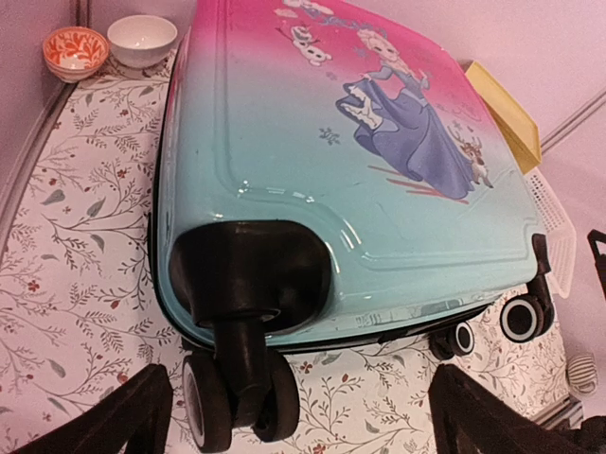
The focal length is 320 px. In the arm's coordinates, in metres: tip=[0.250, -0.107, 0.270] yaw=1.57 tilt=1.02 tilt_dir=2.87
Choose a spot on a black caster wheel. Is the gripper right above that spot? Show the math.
Black caster wheel: pixel (206, 404)
Spot straight below the gripper: (258, 386)
Offset right in the image ≈ -0.022 m
Offset up in the image ≈ -0.011 m
Image right, in the arm's axes = (cos(yaw), sin(yaw)) = (cos(1.57), sin(1.57)) = (0.001, 1.000)
Image up, in the arm's axes = (-sin(yaw), cos(yaw)) = (-1.000, 0.001)
Move = offset right × image right + offset up × image up = -0.022 × (0.001, 1.000) + (-0.011) × (-1.000, 0.001) = (0.011, -0.022) m
Goal = tip + move = (0.250, -0.107) + (0.011, -0.022) = (0.261, -0.129) m
Distance to move = √(0.011² + (-0.022)²) = 0.025 m
Lined up (within 0.02 m)? 0.025 ≥ 0.02, so no
